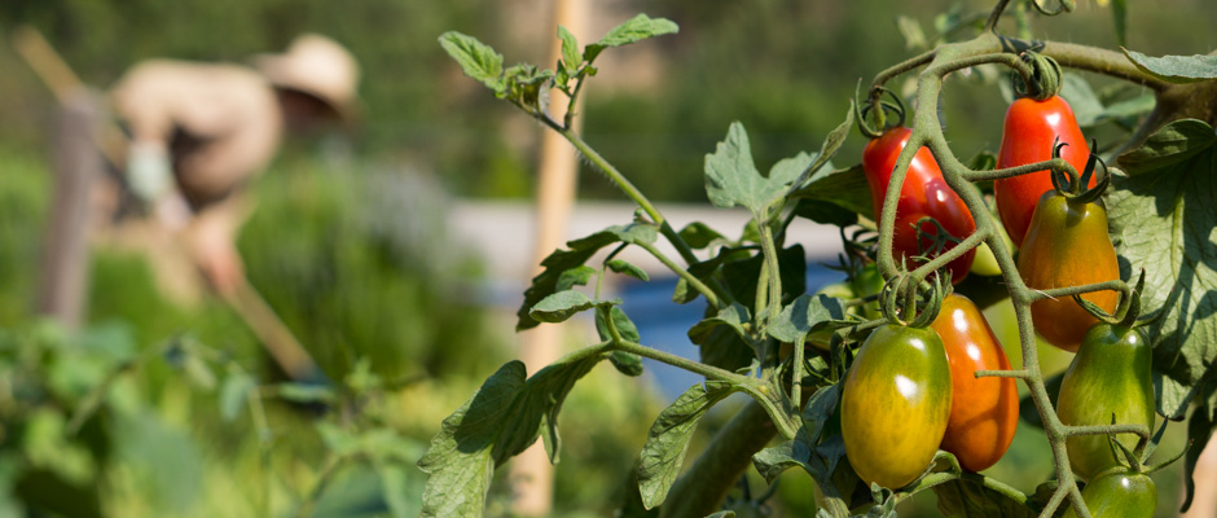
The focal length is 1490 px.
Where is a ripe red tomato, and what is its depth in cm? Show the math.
Location: (972, 393)
Opposite edges: (962, 295), (987, 468)
Size in the image = sqrt((987 - 962)^2 + (468 - 295)^2) = 175 px
True size: about 4.9 cm
Distance from the camera = focal length * true size / size in the image = 1490 * 4.9 / 175 = 41.7 cm
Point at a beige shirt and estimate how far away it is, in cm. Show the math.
Location: (202, 122)
Opposite edges: (119, 79), (272, 157)
Size in the image = sqrt((272 - 119)^2 + (157 - 79)^2) = 172 px
True size: about 57.0 cm
Distance from the camera = focal length * true size / size in the image = 1490 * 57.0 / 172 = 493.8 cm
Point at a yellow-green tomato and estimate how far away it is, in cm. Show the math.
Location: (896, 404)
Opposite edges: (882, 484), (909, 328)
Size in the image = sqrt((909 - 882)^2 + (484 - 328)^2) = 158 px
True size: about 4.2 cm
Distance from the camera = focal length * true size / size in the image = 1490 * 4.2 / 158 = 39.6 cm
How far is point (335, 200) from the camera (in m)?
4.219
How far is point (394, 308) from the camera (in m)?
3.847
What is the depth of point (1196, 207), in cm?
47.1
